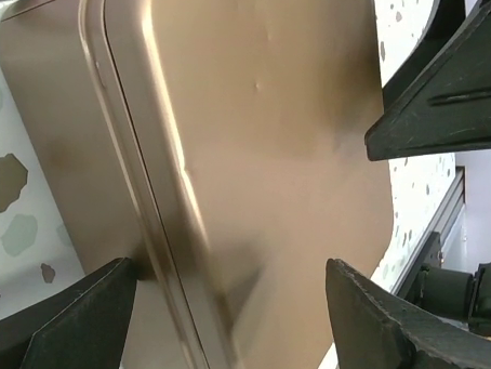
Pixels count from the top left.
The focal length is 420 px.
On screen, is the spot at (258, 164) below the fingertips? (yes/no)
No

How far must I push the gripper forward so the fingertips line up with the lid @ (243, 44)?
4.9 centimeters

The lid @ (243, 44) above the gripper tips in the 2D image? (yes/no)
Yes

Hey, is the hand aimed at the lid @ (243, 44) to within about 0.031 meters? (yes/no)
No

